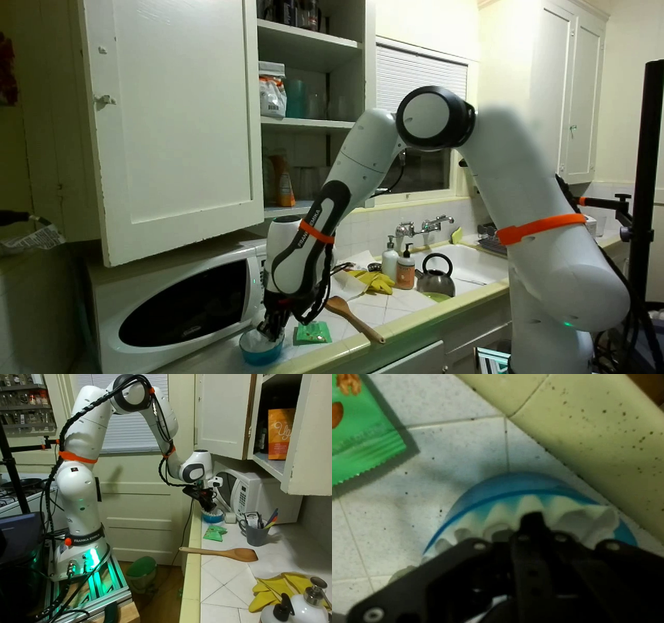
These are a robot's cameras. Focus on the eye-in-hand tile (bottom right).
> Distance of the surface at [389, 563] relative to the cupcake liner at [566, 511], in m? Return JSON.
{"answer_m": 0.137}
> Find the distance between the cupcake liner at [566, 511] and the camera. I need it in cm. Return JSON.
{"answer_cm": 14.8}
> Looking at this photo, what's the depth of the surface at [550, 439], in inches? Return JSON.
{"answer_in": 7.1}
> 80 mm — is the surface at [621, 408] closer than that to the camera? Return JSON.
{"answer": false}
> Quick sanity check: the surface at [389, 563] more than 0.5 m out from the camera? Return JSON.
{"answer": false}
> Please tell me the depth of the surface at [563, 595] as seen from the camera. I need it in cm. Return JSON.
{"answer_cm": 10.3}
